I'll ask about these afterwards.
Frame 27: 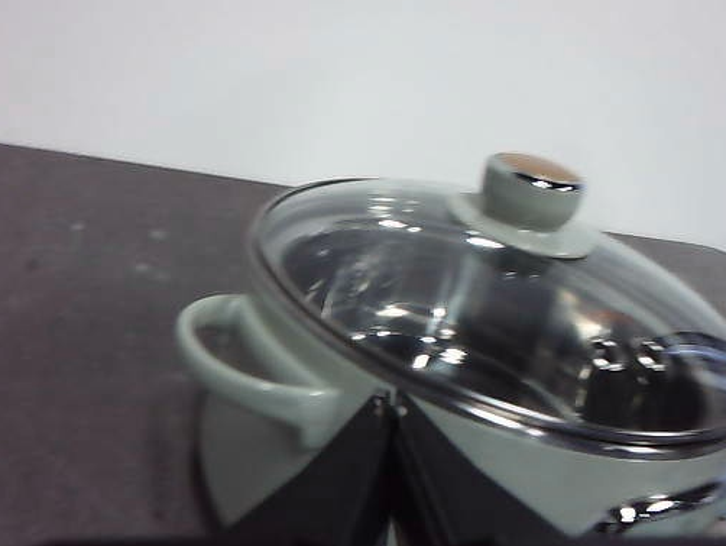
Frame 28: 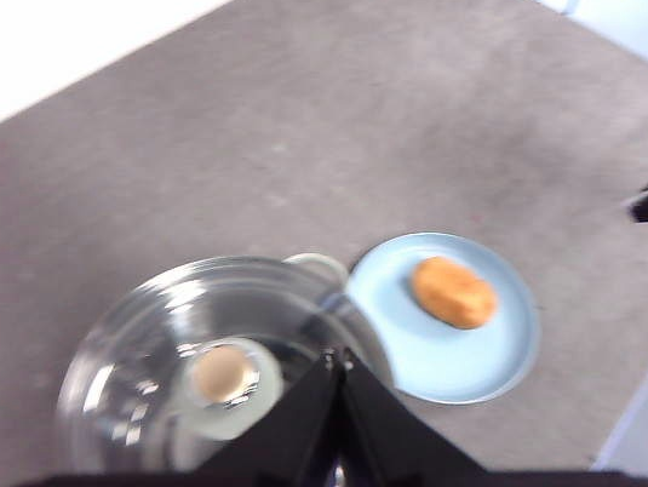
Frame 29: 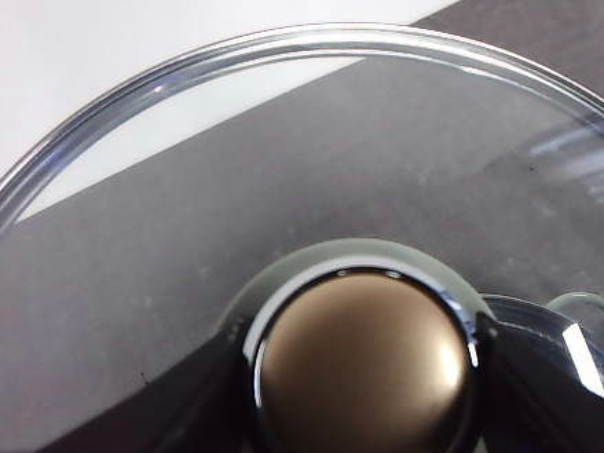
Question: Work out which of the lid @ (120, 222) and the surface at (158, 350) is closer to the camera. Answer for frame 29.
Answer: the surface at (158, 350)

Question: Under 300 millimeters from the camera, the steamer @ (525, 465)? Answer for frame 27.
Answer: yes

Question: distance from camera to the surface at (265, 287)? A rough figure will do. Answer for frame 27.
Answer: roughly 258 millimeters

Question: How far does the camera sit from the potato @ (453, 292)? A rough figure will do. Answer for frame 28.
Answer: roughly 563 millimeters

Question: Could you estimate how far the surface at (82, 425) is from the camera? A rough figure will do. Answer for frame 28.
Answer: roughly 401 millimeters

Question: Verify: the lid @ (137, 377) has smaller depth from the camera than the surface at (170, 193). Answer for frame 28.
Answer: yes

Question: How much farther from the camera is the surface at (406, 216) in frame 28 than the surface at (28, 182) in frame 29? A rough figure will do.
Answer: 521 millimeters

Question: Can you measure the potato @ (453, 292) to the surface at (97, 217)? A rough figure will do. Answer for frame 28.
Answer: roughly 420 millimeters

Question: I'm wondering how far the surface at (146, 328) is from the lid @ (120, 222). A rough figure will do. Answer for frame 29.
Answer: roughly 149 millimeters

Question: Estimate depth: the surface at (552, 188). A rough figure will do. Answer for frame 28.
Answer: roughly 708 millimeters

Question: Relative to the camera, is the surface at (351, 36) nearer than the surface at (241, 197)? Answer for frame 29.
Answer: yes

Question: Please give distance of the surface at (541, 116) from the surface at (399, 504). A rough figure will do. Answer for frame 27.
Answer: roughly 877 millimeters

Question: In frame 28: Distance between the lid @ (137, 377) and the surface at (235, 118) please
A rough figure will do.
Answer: roughly 428 millimeters

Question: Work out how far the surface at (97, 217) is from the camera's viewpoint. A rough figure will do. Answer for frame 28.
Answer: roughly 659 millimeters

